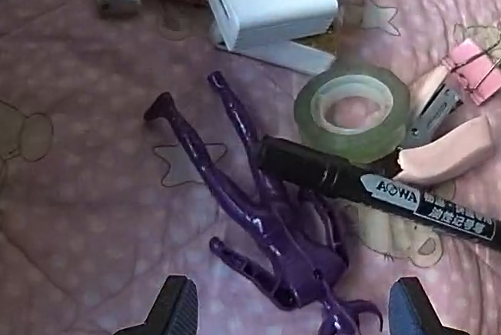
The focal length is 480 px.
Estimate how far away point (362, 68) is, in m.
0.204
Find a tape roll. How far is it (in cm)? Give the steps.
Position in the image: (365, 142)
Opposite edges: (301, 91), (406, 129)
Size in pixels = √((406 − 301)² + (129 − 91)²) = 112 px
True size ≈ 4.7 cm
Distance from the camera = focal length × true size ÷ size in pixels = 480 × 4.7 ÷ 112 = 20.1 cm
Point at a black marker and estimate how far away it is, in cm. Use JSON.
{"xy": [305, 166], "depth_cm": 17.5}
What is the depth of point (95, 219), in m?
0.161
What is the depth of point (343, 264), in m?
0.171
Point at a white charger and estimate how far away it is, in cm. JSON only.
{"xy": [276, 0], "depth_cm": 17.0}
